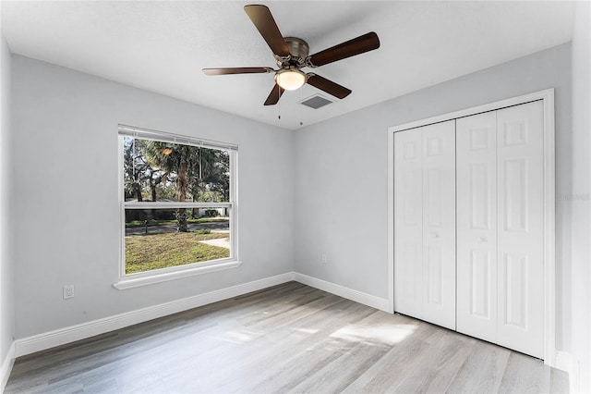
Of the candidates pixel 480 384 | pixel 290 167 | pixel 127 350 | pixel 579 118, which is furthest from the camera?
pixel 290 167

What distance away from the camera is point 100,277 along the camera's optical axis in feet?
8.71

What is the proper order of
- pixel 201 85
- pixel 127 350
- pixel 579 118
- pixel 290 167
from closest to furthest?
pixel 579 118 < pixel 127 350 < pixel 201 85 < pixel 290 167

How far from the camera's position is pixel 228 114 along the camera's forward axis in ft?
12.0

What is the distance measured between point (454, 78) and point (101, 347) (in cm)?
417

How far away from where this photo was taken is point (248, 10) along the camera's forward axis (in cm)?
136

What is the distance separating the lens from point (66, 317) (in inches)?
97.3

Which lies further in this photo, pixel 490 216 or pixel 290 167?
pixel 290 167

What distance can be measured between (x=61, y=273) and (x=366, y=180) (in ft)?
10.9

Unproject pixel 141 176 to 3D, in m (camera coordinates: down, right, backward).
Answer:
(-0.23, -1.74, -3.03)

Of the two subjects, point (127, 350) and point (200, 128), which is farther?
point (200, 128)

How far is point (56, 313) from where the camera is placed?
95.3 inches

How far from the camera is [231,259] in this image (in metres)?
3.77

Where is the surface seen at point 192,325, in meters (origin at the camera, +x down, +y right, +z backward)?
(1.36, -1.09, -2.84)

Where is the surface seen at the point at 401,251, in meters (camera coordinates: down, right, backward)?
(0.62, 1.22, -3.10)

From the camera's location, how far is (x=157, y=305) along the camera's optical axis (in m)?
3.01

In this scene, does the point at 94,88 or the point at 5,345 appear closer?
the point at 5,345

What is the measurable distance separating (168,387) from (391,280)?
242 cm

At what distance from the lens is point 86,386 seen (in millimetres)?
1910

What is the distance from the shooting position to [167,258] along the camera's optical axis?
3223 mm

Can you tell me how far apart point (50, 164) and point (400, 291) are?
376 cm

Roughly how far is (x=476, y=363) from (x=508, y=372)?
0.20 meters

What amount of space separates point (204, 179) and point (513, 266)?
3428 millimetres
